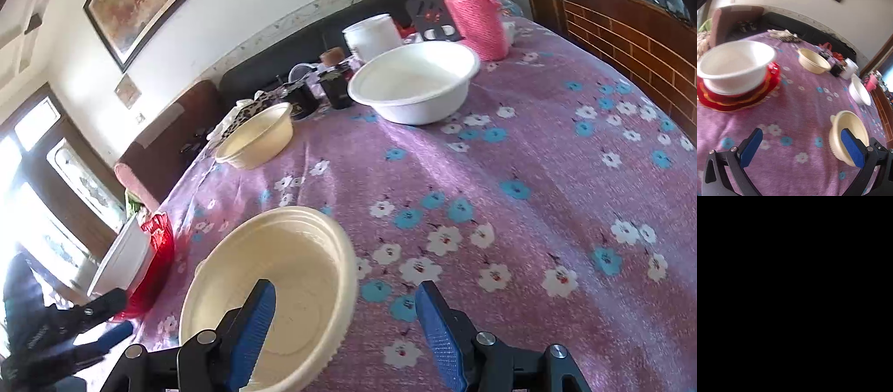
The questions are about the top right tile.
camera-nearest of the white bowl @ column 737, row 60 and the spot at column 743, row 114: the spot at column 743, row 114
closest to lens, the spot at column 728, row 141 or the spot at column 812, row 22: the spot at column 728, row 141
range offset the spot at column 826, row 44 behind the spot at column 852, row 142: 36 in
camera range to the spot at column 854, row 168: 6 in
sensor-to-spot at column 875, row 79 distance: 15 in
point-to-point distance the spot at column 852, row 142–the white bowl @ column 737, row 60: 10 in
